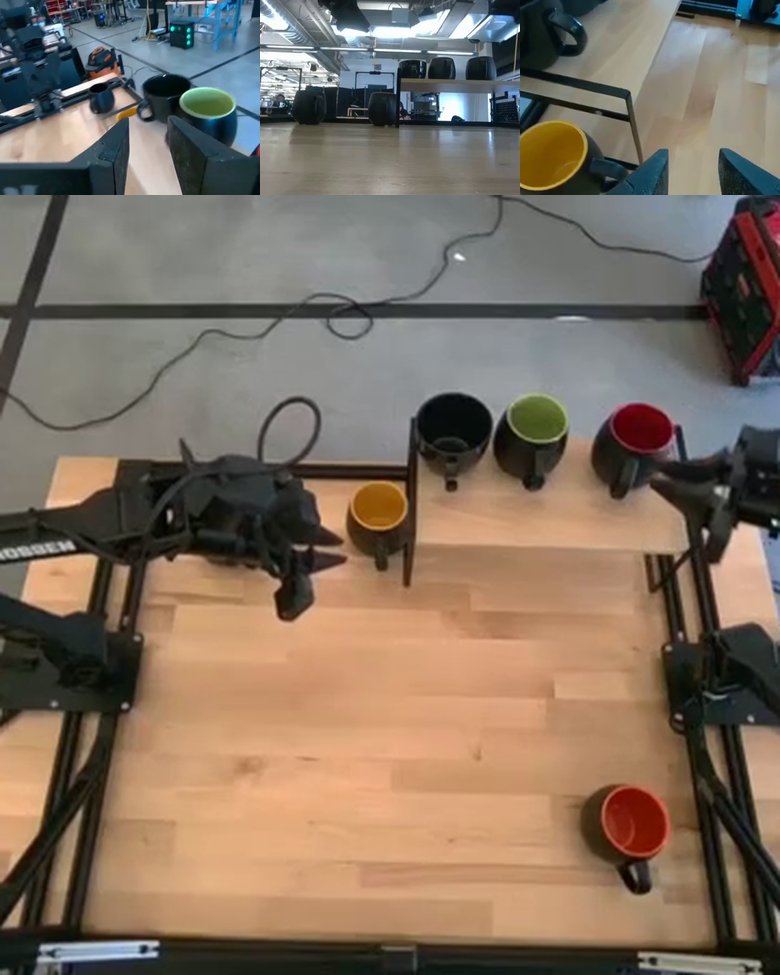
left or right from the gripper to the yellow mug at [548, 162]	left
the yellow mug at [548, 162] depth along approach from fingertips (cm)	18
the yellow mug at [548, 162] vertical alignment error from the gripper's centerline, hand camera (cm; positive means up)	-11
